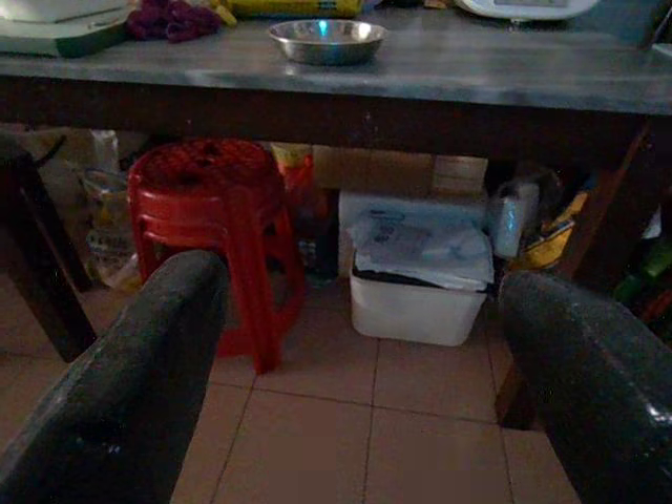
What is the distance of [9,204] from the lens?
0.76 metres

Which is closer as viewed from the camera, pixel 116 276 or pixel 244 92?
pixel 244 92

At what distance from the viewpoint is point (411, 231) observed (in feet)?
3.31

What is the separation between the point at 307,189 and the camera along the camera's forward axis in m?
1.13

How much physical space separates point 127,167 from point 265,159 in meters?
0.47

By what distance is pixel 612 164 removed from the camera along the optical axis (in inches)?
20.74

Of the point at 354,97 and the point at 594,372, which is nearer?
the point at 594,372

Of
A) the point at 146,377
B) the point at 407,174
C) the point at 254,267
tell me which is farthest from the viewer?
the point at 407,174

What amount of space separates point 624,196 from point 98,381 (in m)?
0.63

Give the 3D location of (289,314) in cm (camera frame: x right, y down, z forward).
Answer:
(-12.5, 14.7, 101.4)

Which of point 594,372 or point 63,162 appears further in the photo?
point 63,162

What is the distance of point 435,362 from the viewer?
103.5 centimetres

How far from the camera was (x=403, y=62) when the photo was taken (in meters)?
0.54

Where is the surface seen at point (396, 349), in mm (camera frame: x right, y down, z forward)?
(136, 241, 1066)

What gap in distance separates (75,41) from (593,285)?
789 millimetres

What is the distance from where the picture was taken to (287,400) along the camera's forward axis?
3.125ft

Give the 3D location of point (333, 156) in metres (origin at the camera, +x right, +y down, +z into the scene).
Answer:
(-0.021, -0.235, 1.046)

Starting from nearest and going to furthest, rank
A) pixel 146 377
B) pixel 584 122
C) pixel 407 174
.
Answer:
pixel 146 377 → pixel 584 122 → pixel 407 174

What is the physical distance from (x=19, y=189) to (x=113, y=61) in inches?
16.49

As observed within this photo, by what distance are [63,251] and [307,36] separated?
2.968 ft

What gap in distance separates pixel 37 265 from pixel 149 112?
480 millimetres

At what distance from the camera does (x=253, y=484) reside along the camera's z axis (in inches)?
32.16

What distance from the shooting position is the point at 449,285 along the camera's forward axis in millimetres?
914
